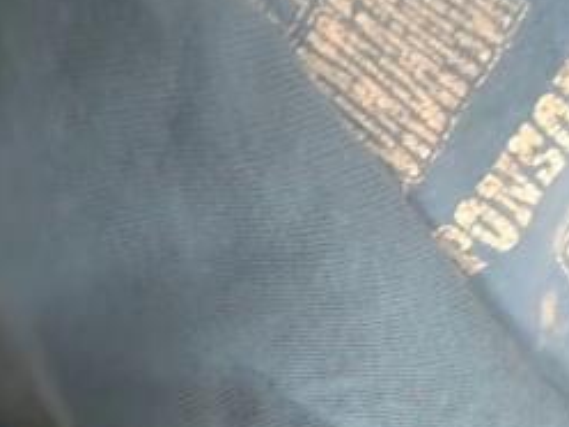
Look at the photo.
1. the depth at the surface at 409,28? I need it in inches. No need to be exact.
4 in.
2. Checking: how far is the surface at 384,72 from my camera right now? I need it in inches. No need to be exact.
4 in.
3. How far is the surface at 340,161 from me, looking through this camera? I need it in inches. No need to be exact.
4 in.
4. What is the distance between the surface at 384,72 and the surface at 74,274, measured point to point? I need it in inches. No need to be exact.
2 in.
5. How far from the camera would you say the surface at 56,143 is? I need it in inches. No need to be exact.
3 in.
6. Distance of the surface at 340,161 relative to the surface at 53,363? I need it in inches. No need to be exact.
2 in.
